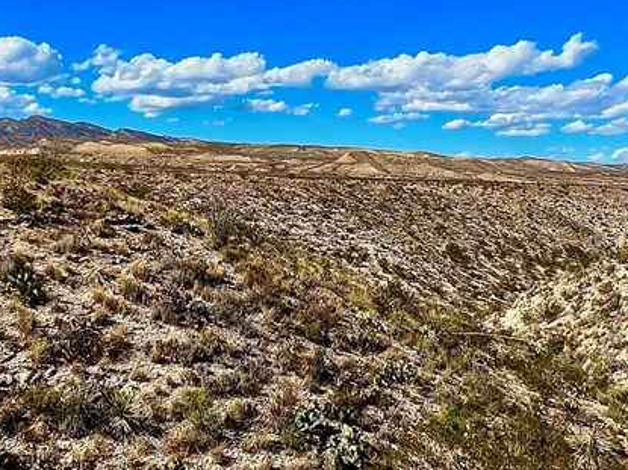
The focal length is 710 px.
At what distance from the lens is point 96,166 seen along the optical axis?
41.7 meters

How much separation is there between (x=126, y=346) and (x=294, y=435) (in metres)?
3.70

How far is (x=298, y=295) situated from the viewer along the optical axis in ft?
58.6

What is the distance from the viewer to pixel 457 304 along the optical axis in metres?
27.1

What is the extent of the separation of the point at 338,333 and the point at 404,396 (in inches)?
96.8

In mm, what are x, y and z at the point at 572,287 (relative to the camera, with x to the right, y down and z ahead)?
(9590, 2064, 27826)

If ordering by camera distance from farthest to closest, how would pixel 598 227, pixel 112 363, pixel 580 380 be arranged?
pixel 598 227
pixel 580 380
pixel 112 363

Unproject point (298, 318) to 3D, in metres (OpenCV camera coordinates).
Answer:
(-0.41, 1.98, 16.69)

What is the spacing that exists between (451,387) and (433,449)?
120 inches

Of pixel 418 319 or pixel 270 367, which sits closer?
pixel 270 367

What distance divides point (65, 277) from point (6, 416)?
480 cm

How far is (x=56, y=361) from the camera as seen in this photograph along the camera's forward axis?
1231 cm

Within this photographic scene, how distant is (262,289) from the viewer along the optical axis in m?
17.3

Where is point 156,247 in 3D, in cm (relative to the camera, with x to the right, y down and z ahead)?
(-404, 34, 1781)

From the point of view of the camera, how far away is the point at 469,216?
41.1 metres

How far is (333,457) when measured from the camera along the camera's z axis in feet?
39.4

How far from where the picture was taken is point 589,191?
55.9 m

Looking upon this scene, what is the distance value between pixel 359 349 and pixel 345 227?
16619 millimetres

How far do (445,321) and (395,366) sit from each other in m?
6.31

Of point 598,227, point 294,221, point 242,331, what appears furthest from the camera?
point 598,227

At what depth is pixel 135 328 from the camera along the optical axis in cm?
1407

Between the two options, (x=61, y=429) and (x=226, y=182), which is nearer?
(x=61, y=429)

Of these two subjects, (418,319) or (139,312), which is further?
(418,319)
